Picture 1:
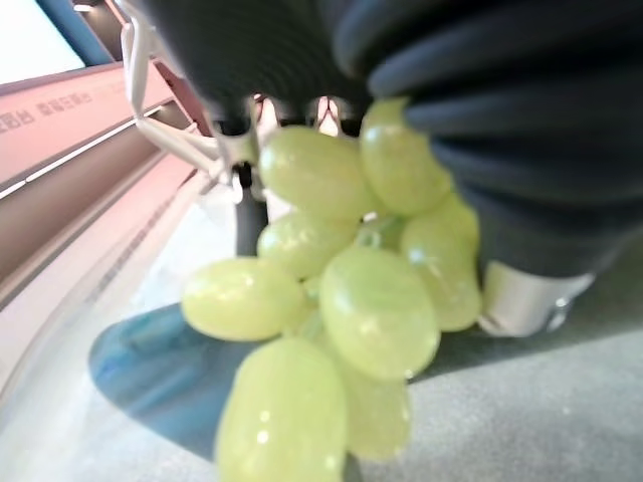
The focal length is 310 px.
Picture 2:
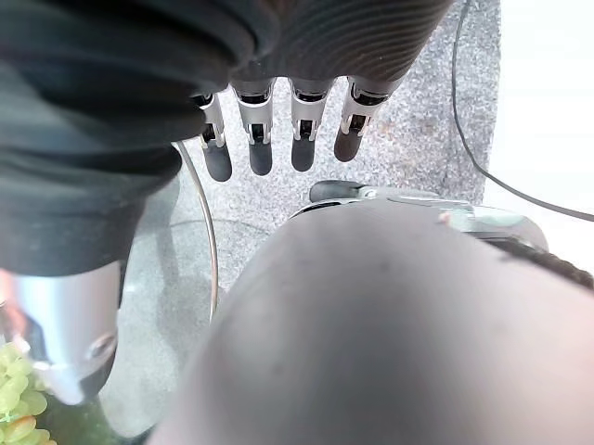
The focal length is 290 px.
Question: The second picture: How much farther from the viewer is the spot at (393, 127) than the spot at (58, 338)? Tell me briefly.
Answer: It's 55.7cm farther away.

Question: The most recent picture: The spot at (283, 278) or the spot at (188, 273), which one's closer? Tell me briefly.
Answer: The spot at (283, 278), I think.

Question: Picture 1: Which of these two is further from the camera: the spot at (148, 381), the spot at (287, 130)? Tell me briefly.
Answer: It's the spot at (148, 381).

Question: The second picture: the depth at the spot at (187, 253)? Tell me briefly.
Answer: It's roughly 71.4cm from the lens.

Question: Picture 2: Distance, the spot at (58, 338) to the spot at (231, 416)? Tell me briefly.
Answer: About 4.4cm, straight-line.

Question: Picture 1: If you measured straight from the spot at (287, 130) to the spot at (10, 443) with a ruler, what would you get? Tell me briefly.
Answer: Roughly 19.9cm.

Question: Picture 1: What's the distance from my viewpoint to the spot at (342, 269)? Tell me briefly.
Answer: I'd estimate 8.1cm.

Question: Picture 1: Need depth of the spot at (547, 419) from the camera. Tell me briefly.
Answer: The camera is 8.2cm from the spot at (547, 419).

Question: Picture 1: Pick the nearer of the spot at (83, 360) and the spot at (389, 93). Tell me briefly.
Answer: The spot at (389, 93), by the look of it.

